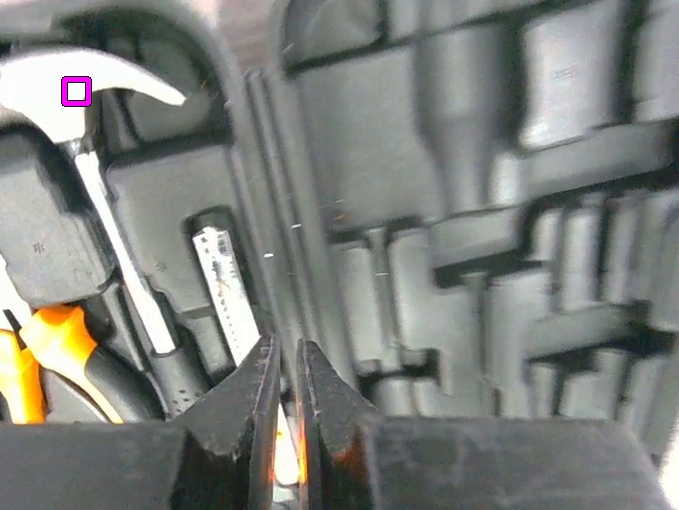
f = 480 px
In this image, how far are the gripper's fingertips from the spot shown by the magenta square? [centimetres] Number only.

9.6

